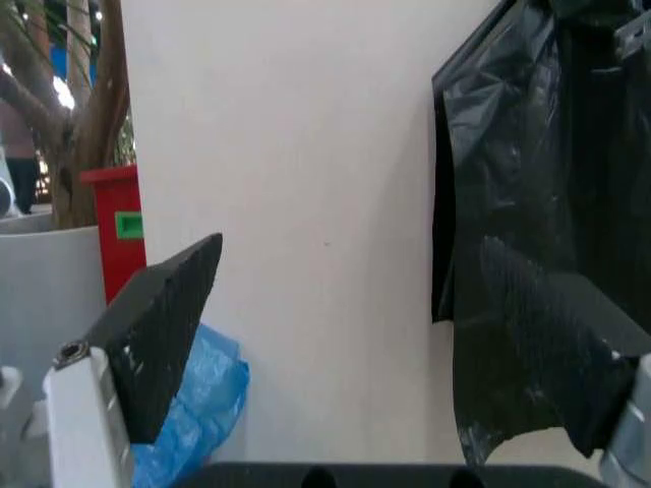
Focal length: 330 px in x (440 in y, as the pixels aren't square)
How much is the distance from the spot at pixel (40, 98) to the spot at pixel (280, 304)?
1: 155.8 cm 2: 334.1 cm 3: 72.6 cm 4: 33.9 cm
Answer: 3: 72.6 cm
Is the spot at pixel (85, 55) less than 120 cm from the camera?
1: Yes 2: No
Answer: 1: Yes
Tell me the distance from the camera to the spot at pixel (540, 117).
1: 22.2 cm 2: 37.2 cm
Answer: 2: 37.2 cm
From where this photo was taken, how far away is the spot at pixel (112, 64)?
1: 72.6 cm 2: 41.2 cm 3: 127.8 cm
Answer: 1: 72.6 cm
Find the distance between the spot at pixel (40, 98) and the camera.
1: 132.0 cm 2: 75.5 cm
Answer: 2: 75.5 cm
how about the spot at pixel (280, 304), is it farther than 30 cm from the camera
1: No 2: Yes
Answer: 2: Yes
